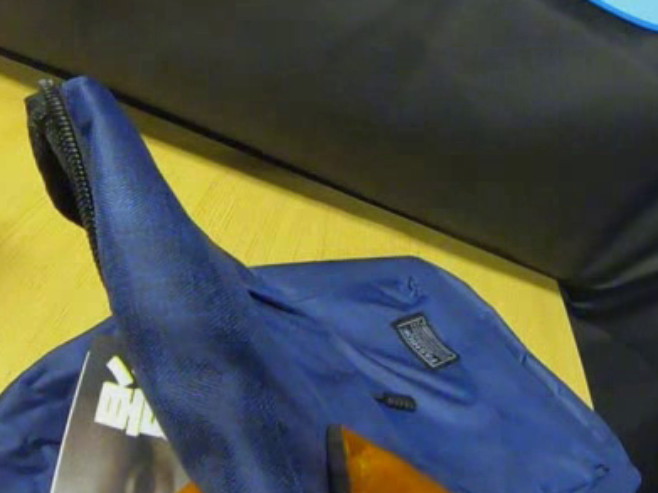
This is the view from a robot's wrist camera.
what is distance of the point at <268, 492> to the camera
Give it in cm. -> 10.4 centimetres
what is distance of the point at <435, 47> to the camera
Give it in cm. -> 45.2 centimetres
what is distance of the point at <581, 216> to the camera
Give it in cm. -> 56.9 centimetres
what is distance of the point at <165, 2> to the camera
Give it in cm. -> 43.5 centimetres
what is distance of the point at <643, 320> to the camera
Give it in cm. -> 67.7 centimetres
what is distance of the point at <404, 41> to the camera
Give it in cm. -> 44.9 centimetres
